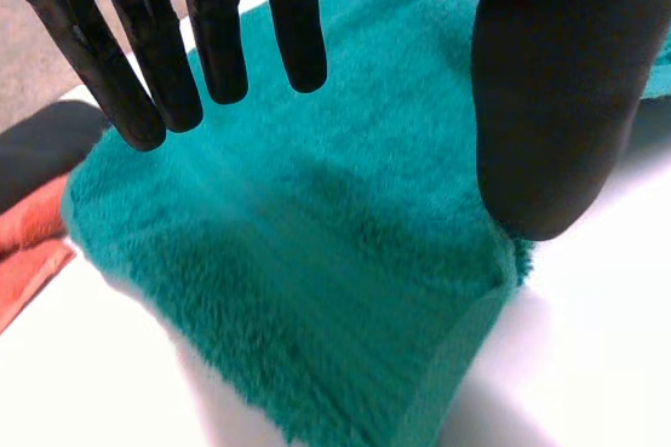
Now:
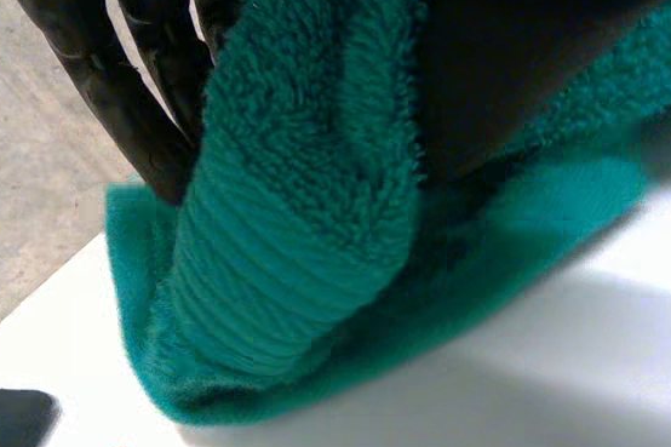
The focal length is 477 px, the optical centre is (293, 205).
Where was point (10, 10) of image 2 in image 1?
out of view
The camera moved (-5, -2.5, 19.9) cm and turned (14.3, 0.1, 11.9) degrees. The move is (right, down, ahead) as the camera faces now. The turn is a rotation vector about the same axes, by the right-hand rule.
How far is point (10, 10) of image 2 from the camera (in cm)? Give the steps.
Same point in image 1: out of view, so can't triangulate
Depth ~ 45.3 cm
